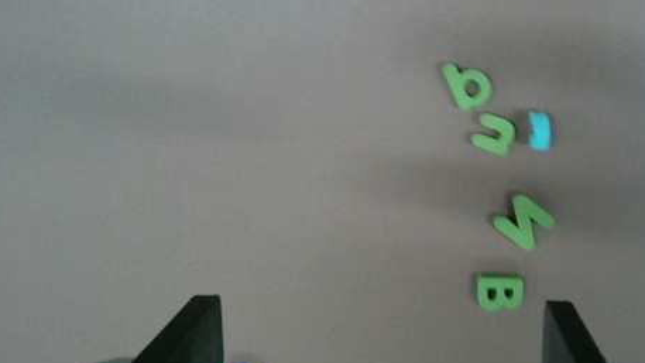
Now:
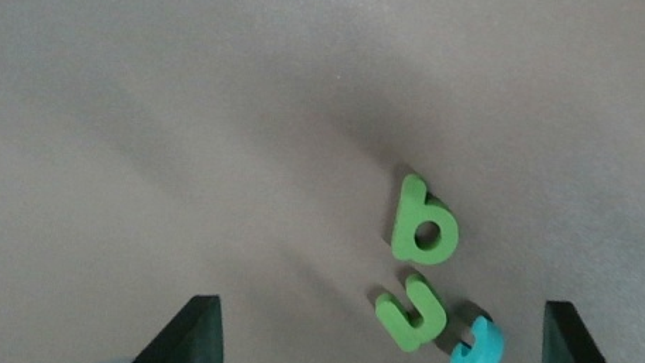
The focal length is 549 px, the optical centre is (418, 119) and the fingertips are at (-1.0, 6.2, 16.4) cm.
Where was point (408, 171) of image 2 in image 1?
[442, 64]
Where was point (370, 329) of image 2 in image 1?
[479, 156]
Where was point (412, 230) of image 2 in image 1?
[463, 91]
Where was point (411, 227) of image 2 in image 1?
[461, 89]
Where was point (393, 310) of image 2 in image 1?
[483, 138]
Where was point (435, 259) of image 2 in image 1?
[484, 97]
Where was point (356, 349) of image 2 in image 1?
[479, 171]
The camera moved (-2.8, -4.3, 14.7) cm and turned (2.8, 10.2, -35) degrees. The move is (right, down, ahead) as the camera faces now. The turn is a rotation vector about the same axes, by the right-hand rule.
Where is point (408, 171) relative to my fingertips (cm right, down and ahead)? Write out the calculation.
In image 1: (442, 64)
Lens distortion: small
Corrected for the turn = (442, 64) rotated by (-2.8, -10.2, 35) degrees = (369, 84)
Parallax in y = 84 - 171 = -87 px
Pixels from centre = 84 - 119 = -35 px
Depth = (focal length × move down - pixels from centre × move ahead) / parallax = (549 × (-4.3) - (-35) × 14.7) / (-87) = (-2360.7 - (-514.5)) / (-87) = -1846.2 / (-87) = 21.2 cm
Right of the camera = (x - centre x) × depth / focal length = (408 - 418) × 21.2 / 549 = -0.4 cm
Down from the camera = (y - centre y) × depth / focal length = (171 - 119) × 21.2 / 549 = 2.0 cm
From the fingertips = (right, down, depth) - fingertips = (-0.4, 2.0, 21.2) - (-1.0, 6.2, 16.4) = (0.6, -4.2, 4.8) cm
If I closed now, would that point be between the fingertips? no
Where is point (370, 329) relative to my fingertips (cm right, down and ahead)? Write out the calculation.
In image 1: (479, 156)
Lens distortion: small
Corrected for the turn = (479, 156) rotated by (-2.8, -10.2, 35) degrees = (347, 181)
Parallax in y = 181 - 329 = -148 px
Pixels from centre = 181 - 119 = 62 px
Depth = (focal length × move down - pixels from centre × move ahead) / parallax = (549 × (-4.3) - 62 × 14.7) / (-148) = (-2360.7 - 911.4) / (-148) = -3272.1 / (-148) = 22.1 cm
Right of the camera = (x - centre x) × depth / focal length = (370 - 418) × 22.1 / 549 = -1.9 cm
Down from the camera = (y - centre y) × depth / focal length = (329 - 119) × 22.1 / 549 = 8.5 cm
From the fingertips = (right, down, depth) - fingertips = (-1.9, 8.5, 22.1) - (-1.0, 6.2, 16.4) = (-0.9, 2.3, 5.7) cm
If I closed now, would that point be between the fingertips? no
